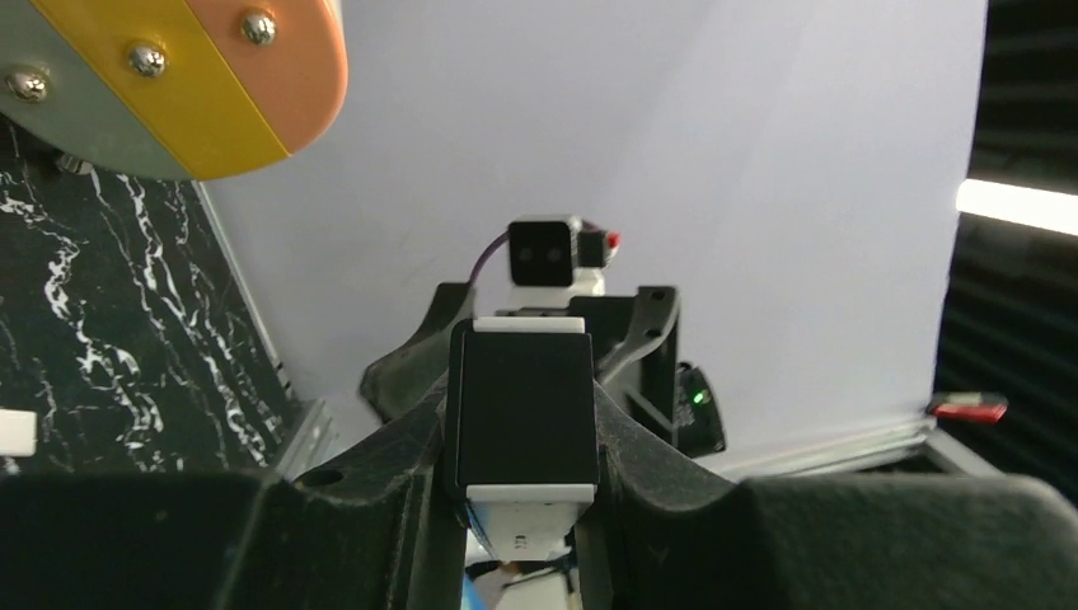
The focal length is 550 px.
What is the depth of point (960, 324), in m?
2.802
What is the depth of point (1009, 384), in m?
2.573
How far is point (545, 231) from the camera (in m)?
0.330
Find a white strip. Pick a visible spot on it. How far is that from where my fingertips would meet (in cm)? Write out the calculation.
Where the fingertips would meet: pixel (520, 375), depth: about 14.9 cm
White strip: pixel (488, 324), depth: about 9.1 cm
Ahead = object depth - fingertip depth = 9.1 - 14.9 = -5.8 cm
Right of the fingertips: about -0.4 cm
Down from the fingertips: about -1.5 cm
Straight-line distance = sqrt(ahead^2 + right^2 + down^2) = sqrt((-5.8)^2 + (-0.4)^2 + (-1.5)^2) = 6.0 cm
